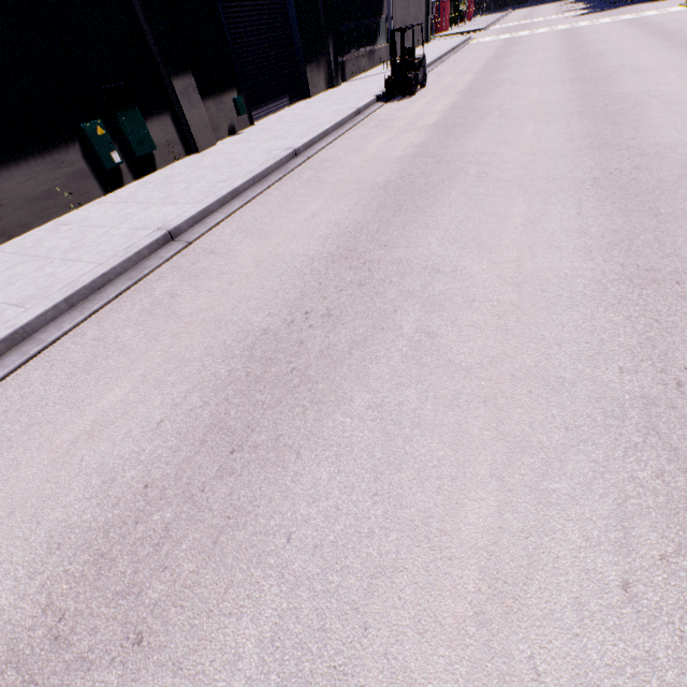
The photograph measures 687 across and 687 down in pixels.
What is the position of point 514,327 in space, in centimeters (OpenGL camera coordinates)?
(180, 16, -362)

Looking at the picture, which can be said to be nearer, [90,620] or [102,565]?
[90,620]

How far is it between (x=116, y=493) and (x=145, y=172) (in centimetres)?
1009

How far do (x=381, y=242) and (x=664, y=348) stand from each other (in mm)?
3674

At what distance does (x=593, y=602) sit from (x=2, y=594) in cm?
387

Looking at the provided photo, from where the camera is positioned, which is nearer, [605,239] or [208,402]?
[208,402]

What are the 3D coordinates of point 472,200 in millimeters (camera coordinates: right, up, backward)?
(2292, 2539, -6086)

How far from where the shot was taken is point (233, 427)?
10.5 feet

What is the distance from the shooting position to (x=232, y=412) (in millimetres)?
3340

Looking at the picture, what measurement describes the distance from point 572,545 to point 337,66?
74.1 ft

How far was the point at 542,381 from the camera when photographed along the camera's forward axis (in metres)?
3.07

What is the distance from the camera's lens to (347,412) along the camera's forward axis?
10.3 ft

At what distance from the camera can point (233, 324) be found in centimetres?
440

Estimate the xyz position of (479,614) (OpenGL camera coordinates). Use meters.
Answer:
(0.78, -1.56, -1.97)

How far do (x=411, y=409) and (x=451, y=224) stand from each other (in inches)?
145

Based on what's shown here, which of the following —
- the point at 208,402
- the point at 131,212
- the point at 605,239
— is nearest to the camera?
the point at 208,402

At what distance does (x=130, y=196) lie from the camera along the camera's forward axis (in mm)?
8570

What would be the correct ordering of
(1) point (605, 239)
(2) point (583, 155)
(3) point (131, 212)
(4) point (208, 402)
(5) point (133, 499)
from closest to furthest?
(5) point (133, 499) < (4) point (208, 402) < (1) point (605, 239) < (2) point (583, 155) < (3) point (131, 212)

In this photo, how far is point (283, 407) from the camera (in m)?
3.29

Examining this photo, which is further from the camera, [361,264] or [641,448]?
[361,264]

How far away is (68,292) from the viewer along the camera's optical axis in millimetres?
5129

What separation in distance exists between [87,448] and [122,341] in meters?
1.64

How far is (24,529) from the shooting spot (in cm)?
277
